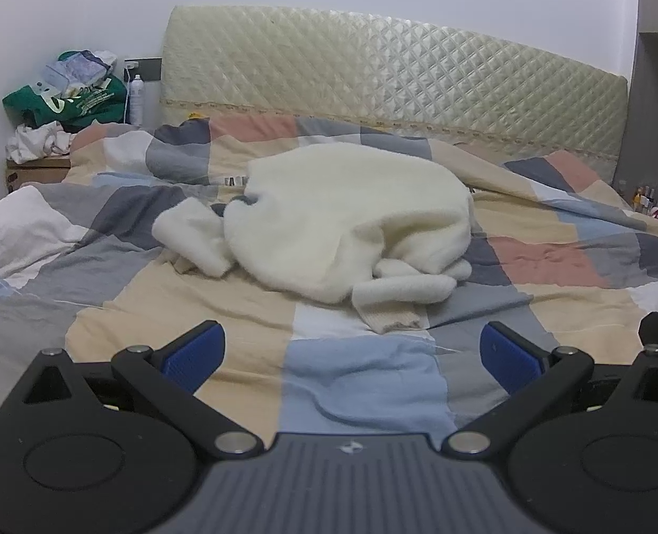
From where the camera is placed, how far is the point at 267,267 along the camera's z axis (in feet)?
1.893

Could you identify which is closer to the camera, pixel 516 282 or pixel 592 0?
pixel 516 282

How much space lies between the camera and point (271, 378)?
416 millimetres

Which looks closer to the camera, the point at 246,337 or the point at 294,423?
the point at 294,423

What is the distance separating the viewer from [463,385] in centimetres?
41.0

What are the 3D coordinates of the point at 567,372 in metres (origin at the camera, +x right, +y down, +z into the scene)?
(0.056, 0.026, 0.079)

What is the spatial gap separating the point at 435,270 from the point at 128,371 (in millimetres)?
539

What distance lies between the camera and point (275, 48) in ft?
4.114

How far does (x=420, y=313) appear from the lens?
1.733ft

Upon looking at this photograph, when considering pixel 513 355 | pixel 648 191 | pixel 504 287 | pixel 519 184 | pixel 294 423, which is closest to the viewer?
pixel 513 355

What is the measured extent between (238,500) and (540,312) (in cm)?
57.4

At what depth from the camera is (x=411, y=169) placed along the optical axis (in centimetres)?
79.3

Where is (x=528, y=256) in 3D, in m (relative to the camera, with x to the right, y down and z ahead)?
(0.402, -0.015, 0.727)

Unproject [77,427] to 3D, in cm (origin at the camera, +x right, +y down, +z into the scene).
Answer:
(-4.7, 3.1, 5.8)

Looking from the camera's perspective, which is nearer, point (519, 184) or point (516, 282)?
point (516, 282)

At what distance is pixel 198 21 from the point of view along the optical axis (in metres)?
1.203

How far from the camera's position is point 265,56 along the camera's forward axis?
126.5 cm

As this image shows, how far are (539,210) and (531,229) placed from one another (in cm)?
11.0

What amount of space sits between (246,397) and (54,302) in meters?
0.306

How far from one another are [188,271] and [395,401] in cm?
37.5

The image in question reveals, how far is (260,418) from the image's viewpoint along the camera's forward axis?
370 millimetres

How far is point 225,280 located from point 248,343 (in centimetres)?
15.9

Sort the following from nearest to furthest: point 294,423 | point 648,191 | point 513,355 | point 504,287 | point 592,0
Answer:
point 513,355 → point 294,423 → point 504,287 → point 592,0 → point 648,191
